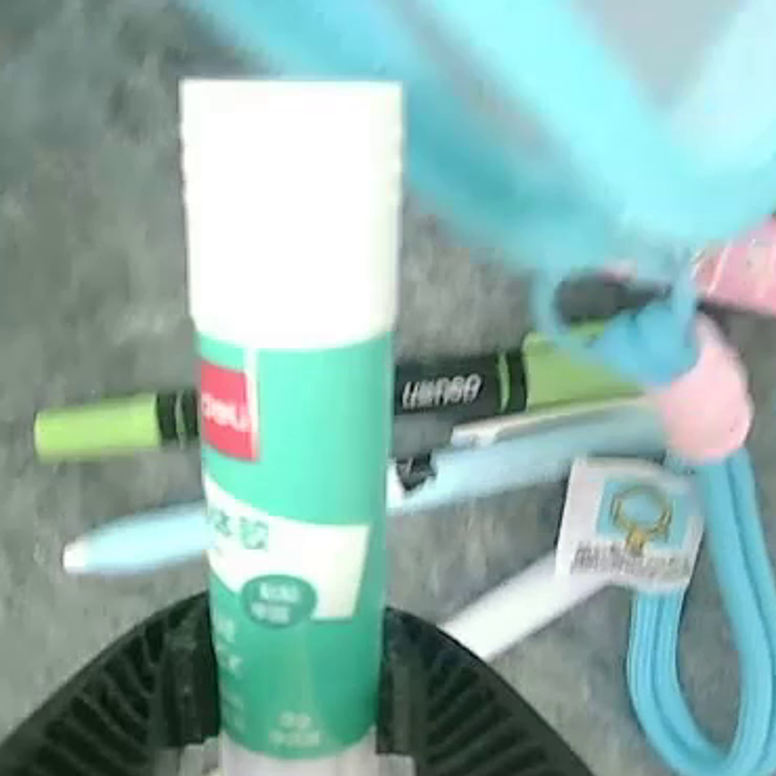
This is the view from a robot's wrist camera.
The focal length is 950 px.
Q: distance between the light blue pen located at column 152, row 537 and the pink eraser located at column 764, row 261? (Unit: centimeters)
The distance is about 13.9 centimeters.
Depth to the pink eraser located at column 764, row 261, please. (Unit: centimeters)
18.9 centimeters or so.
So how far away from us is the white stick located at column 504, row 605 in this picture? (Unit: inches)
Estimated at 8.6 inches.
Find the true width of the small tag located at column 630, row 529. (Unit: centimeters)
It measures about 3.2 centimeters.
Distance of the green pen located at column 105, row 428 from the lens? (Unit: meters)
Roughly 0.199 meters from the viewpoint.
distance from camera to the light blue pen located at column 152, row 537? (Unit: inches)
The depth is 8.3 inches.
